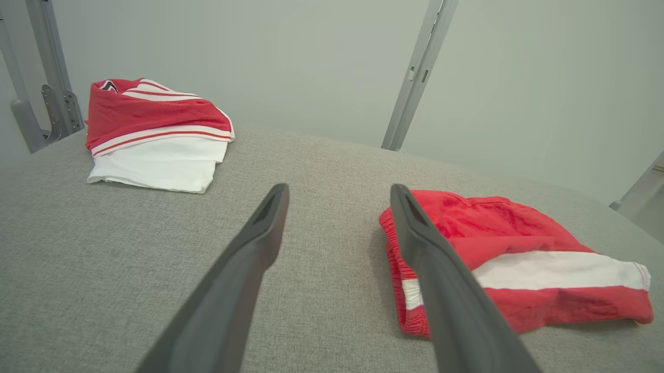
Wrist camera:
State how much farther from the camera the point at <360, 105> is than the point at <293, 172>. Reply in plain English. Seen from the camera, the point at <360, 105> lies further off than the point at <293, 172> by about 35.9 cm.
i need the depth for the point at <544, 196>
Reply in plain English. Along the camera's viewing axis, the point at <544, 196> is 46.4 cm out.
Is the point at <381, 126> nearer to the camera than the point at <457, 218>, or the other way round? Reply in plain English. Depth-wise, of the point at <457, 218> and the point at <381, 126>, the nearer is the point at <457, 218>.
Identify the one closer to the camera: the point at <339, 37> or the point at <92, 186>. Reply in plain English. Between the point at <339, 37> and the point at <92, 186>, the lens is nearest to the point at <92, 186>.
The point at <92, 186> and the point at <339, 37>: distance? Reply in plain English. distance from the point at <92, 186> to the point at <339, 37> is roughly 57.0 cm
